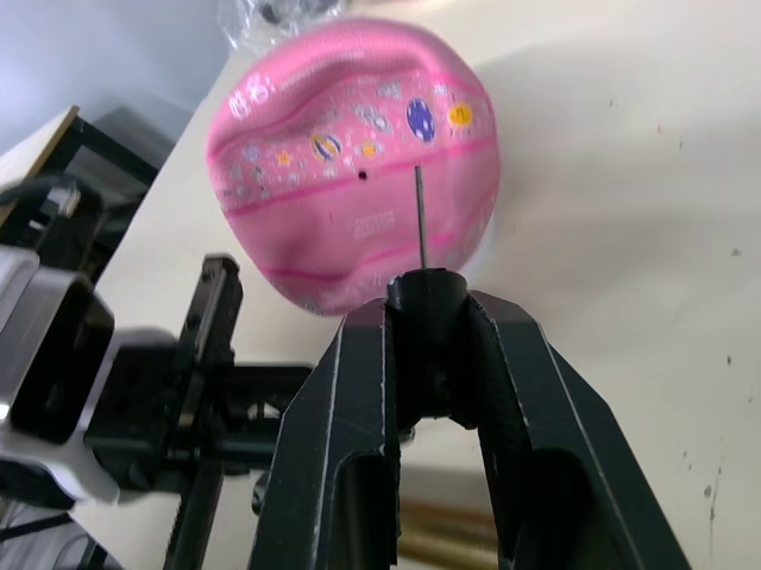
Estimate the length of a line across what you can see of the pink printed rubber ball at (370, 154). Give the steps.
Real size ≈ 16.2 cm
Edges: (222, 211), (492, 108)
Size in pixels = √((492 - 222)² + (211 - 108)²) = 289 px
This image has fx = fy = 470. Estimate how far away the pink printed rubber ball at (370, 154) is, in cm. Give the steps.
Depth = focal length × real size / size in pixels = 470 × 16.2 / 289 = 26.3 cm
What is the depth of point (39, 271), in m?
0.128
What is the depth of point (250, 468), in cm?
15.3
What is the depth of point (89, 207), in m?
0.147
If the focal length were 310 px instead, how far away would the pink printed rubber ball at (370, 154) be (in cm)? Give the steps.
Depth = focal length × real size / size in pixels = 310 × 16.2 / 289 = 17.4 cm
